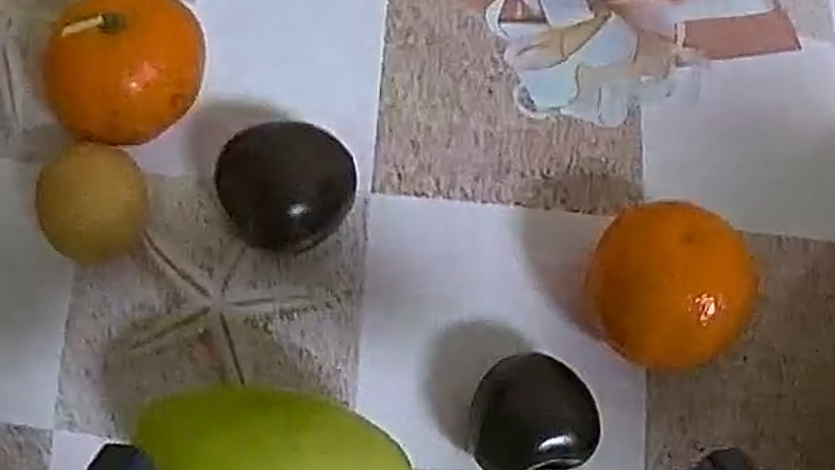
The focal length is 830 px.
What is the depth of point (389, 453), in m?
0.14
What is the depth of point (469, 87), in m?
0.20
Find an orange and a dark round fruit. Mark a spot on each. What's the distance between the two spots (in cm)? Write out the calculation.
Orange: at (671, 277), depth ≈ 16.1 cm
Dark round fruit: at (283, 179), depth ≈ 16.5 cm
Gap across the image ≈ 8.1 cm
Depth gap = 16.5 - 16.1 = 0.4 cm
Straight-line distance = sqrt(gap across the image^2 + depth gap^2) = sqrt(8.1^2 + 0.4^2) = 8.1 cm
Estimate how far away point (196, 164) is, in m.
0.19
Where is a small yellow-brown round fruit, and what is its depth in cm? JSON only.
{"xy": [90, 191], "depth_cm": 16.0}
